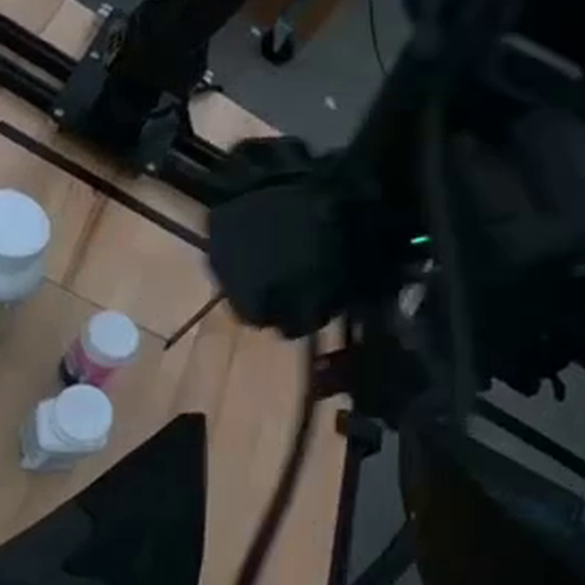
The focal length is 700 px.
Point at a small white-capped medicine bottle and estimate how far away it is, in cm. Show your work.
Position in the image: (65, 431)
Endpoints: (26, 428), (110, 428)
Size in pixels = 110 − 26 = 84 px
Physical size ≈ 5.8 cm
Depth = focal length × physical size / size in pixels = 700 × 5.8 / 84 = 48.3 cm
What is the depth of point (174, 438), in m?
0.093
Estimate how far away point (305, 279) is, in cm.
30.0
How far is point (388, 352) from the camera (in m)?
0.319
